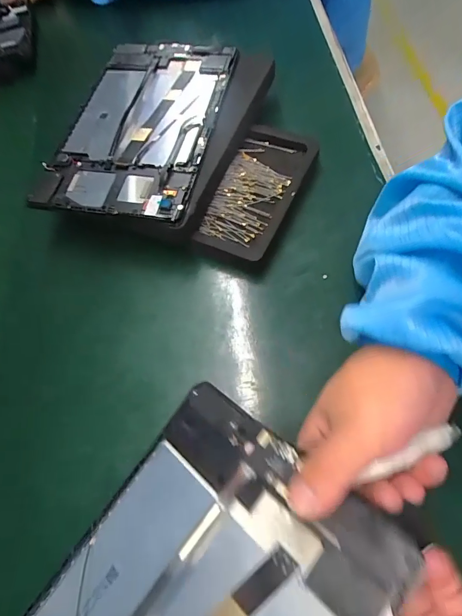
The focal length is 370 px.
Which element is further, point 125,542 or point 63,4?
point 63,4

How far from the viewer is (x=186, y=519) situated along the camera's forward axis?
210mm

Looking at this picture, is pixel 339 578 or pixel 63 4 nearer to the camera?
pixel 339 578

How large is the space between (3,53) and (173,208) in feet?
1.37

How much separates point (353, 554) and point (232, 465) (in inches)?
2.87

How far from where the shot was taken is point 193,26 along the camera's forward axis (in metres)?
0.59

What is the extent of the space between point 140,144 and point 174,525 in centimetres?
32.2

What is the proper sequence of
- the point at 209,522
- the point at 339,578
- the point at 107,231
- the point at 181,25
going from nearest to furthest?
the point at 339,578 < the point at 209,522 < the point at 107,231 < the point at 181,25

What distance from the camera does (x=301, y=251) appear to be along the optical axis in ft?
1.13

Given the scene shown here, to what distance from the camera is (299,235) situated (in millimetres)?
354

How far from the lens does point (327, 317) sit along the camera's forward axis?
306 mm

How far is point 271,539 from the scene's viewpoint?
189 millimetres

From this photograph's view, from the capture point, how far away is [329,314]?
30.6cm

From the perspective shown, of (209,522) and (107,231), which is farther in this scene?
(107,231)

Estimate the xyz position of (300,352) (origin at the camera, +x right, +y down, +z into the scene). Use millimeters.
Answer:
(57, 36, 301)

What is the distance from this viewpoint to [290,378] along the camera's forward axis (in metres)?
0.29

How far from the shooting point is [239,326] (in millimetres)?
315

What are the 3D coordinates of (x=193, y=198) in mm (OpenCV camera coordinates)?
(-33, -95, 320)

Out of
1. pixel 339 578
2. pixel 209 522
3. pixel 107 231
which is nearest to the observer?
pixel 339 578

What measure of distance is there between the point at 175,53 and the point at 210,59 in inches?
1.68

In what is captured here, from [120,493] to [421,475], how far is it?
181mm

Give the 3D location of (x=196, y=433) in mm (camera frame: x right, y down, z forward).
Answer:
(-21, 78, 230)

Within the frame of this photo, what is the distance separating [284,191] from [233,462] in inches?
9.88
